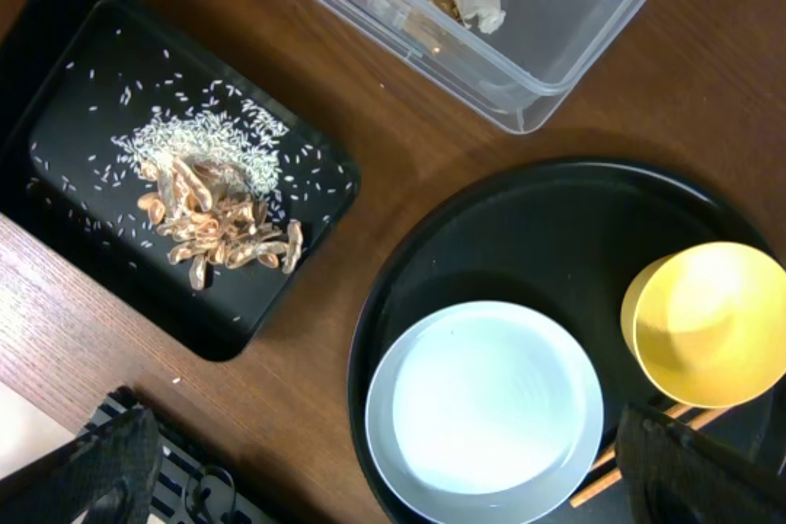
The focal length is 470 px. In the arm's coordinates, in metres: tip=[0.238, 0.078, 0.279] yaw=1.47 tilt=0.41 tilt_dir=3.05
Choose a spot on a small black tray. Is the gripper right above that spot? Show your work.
Small black tray: at (542, 240)
Going straight down, the gripper lands at: (395, 288)
Offset right in the image ~ 0.118 m
Offset up in the image ~ 0.039 m
Image right, in the arm's axes = (cos(yaw), sin(yaw)) = (cos(1.47), sin(1.47)) = (0.101, 0.995)
Image up, in the arm's axes = (-sin(yaw), cos(yaw)) = (-0.995, 0.101)
Move = offset right * image right + offset up * image up = 0.118 * (0.101, 0.995) + 0.039 * (-0.995, 0.101) = (-0.027, 0.121) m
Goal = tip + move = (0.238, 0.078) + (-0.027, 0.121) = (0.211, 0.199) m
Distance to move = sqrt((-0.027)**2 + 0.121**2) = 0.124 m
Lined up (within 0.02 m)? 0.124 >= 0.02, so no
